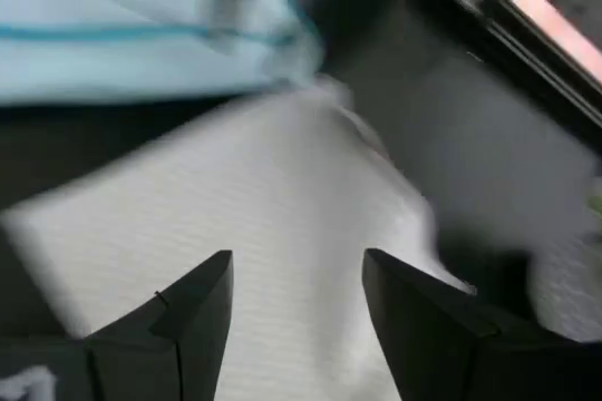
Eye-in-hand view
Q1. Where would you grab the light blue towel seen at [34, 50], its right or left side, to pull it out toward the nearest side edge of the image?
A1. Left.

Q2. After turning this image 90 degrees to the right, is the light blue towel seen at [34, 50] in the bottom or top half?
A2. Top.

